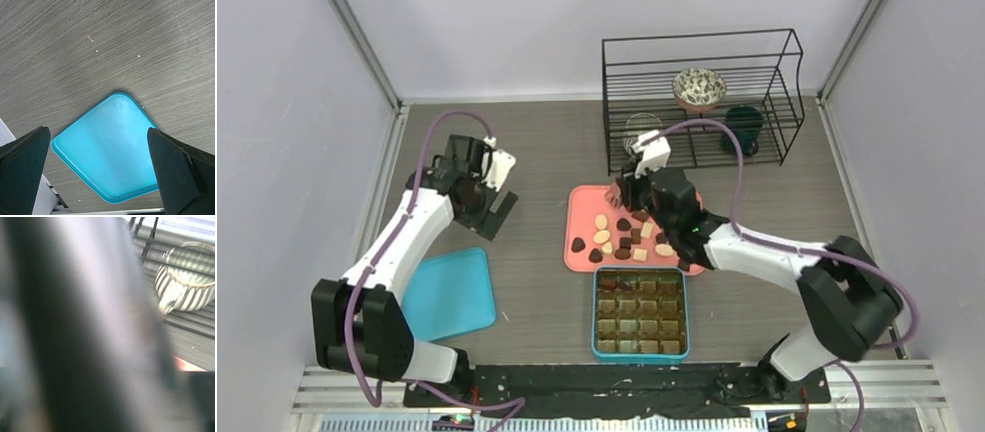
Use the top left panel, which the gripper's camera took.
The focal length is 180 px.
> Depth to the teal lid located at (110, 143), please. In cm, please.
Approx. 29.8 cm
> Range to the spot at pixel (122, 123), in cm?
Approx. 27.3 cm
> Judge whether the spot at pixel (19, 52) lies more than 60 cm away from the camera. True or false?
False
